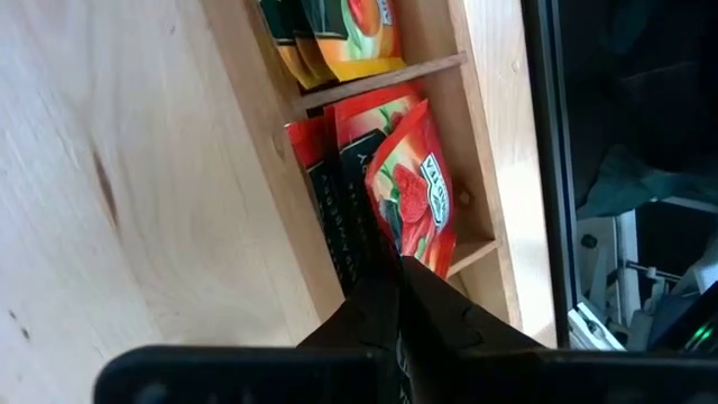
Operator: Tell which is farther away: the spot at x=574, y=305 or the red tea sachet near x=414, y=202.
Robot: the spot at x=574, y=305
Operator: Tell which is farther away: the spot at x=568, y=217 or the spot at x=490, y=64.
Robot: the spot at x=568, y=217
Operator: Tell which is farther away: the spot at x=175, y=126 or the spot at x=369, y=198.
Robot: the spot at x=175, y=126
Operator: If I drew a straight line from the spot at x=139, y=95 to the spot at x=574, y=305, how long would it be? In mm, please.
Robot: 306 millimeters
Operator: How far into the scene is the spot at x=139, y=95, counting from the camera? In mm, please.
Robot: 127 millimeters
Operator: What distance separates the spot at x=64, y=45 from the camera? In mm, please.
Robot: 116 millimeters
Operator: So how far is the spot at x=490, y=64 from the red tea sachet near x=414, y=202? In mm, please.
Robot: 131 millimeters
